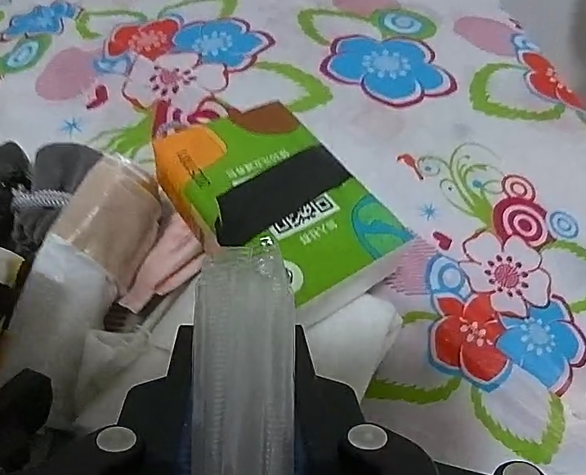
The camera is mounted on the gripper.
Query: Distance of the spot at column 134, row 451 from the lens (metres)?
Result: In camera coordinates, the spot at column 134, row 451 has a depth of 0.072 m.
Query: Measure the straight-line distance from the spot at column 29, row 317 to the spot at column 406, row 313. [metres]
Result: The straight-line distance between the spot at column 29, row 317 and the spot at column 406, row 313 is 0.127 m.
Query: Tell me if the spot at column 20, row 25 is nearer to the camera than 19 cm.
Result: No.
